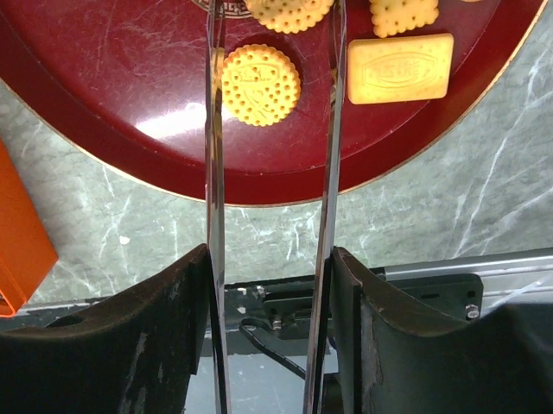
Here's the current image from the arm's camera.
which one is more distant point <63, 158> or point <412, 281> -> point <412, 281>
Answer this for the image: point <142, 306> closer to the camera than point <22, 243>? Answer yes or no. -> yes
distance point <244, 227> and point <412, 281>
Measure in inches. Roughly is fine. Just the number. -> 6
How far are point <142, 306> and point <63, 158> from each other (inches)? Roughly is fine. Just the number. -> 10
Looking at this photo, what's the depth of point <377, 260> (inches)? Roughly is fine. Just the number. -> 13
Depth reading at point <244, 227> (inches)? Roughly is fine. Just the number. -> 12
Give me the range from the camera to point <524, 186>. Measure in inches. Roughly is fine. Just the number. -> 10
